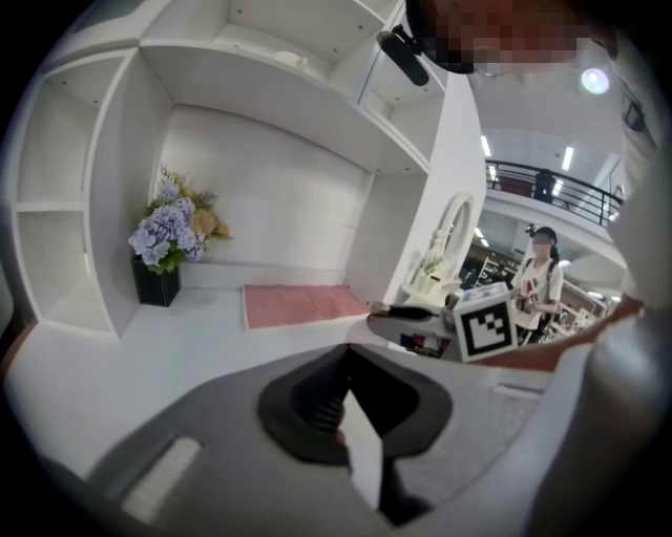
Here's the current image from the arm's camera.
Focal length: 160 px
depth from camera for the point at (268, 352) -> I'd estimate 28.9 centimeters.
How far from the camera would you say the point at (273, 265) is? -> It's roughly 51.1 centimeters from the lens.
Estimate how far from the lens the point at (219, 319) is. -> Looks like 31.8 centimeters.
